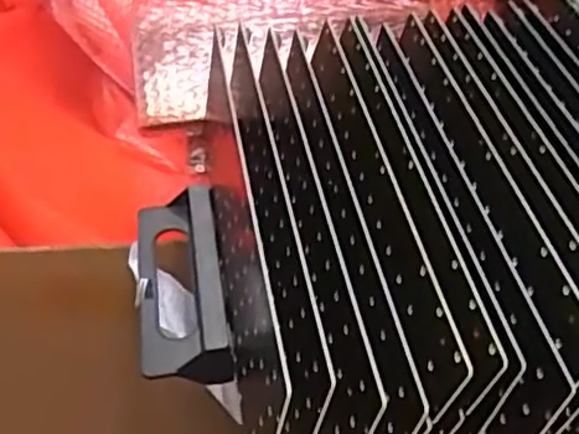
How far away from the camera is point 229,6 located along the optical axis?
56.8 centimetres

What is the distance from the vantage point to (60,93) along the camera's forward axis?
1083mm

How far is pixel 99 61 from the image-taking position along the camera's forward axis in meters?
1.088

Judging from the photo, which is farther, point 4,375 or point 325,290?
point 4,375

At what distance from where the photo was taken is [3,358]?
0.770 meters

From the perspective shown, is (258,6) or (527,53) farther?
(258,6)

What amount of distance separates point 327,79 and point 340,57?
1.8 centimetres

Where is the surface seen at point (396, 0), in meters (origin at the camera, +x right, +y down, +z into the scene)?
(0.085, -0.173, 0.582)

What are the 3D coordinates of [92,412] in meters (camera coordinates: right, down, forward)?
(-0.208, 0.206, 0.777)

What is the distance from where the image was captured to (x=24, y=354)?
0.766m

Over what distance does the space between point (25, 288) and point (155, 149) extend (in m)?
0.298

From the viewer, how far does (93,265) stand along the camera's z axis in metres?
0.710

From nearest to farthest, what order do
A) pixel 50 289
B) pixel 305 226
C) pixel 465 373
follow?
1. pixel 465 373
2. pixel 305 226
3. pixel 50 289

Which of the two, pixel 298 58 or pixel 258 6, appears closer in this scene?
pixel 298 58

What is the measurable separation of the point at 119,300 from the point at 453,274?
1.519ft

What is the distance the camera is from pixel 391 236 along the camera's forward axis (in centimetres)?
37.2

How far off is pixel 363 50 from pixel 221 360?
21.4cm

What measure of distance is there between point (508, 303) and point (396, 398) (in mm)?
73

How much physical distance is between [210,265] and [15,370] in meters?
0.415

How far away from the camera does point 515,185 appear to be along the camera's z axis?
37.4 centimetres

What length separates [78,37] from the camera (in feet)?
3.522

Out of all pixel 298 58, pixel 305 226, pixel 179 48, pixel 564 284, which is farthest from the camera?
pixel 179 48

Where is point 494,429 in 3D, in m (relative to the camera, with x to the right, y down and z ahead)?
(0.094, 0.097, 0.332)
